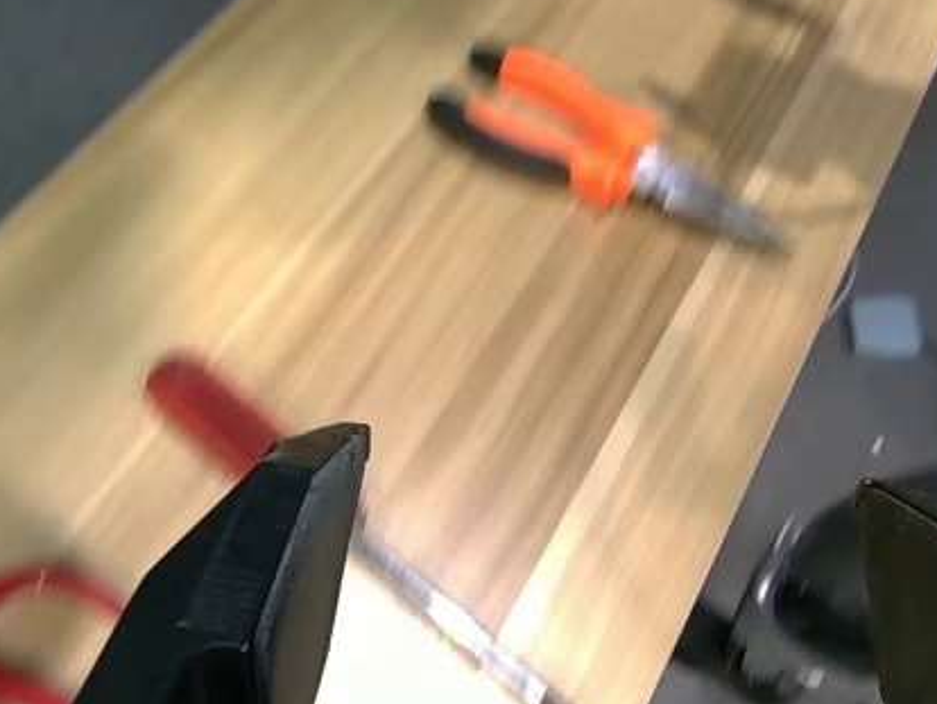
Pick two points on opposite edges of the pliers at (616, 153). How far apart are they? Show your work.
Actual size: about 4.3 cm
Edge pixels: (593, 205), (636, 110)
Size in pixels = sqrt((636 - 593)^2 + (205 - 110)^2) = 104 px
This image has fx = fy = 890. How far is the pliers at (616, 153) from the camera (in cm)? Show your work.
Distance from the camera = focal length * actual size / size in pixels = 890 * 4.3 / 104 = 36.8 cm
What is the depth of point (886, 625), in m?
0.113
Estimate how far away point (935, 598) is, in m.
0.102
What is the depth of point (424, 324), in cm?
33.2
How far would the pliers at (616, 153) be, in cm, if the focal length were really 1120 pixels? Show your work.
Distance from the camera = focal length * actual size / size in pixels = 1120 * 4.3 / 104 = 46.3 cm
